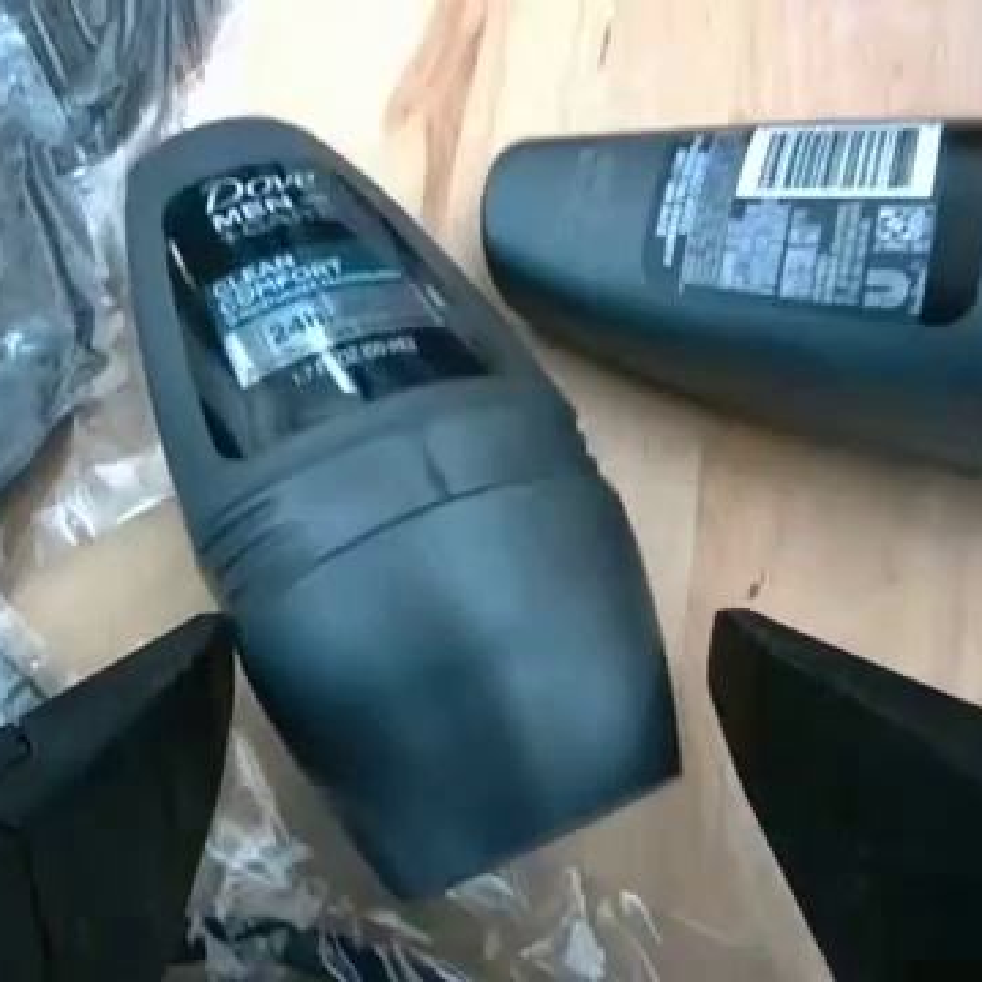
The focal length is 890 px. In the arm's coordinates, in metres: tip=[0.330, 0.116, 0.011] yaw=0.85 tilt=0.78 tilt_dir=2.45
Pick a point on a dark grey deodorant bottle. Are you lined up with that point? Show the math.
Dark grey deodorant bottle: at (394, 628)
Going straight down, the gripper lands at: (468, 645)
Gap right in the image ≈ -0.009 m
Gap up in the image ≈ -0.004 m
Image right, in the arm's axes = (cos(yaw), sin(yaw)) = (cos(0.85), sin(0.85)) = (0.660, 0.751)
Image up, in the arm's axes = (-sin(yaw), cos(yaw)) = (-0.751, 0.660)
Move = gap right × image right + gap up × image up = -0.009 × (0.660, 0.751) + (-0.004) × (-0.751, 0.660) = (-0.003, -0.009) m
New position = tip + move = (0.330, 0.116) + (-0.003, -0.009) = (0.327, 0.107) m
Distance to move = √((-0.003)² + (-0.009)²) = 0.009 m
Lined up (within 0.02 m)? 0.009 < 0.02, so yes
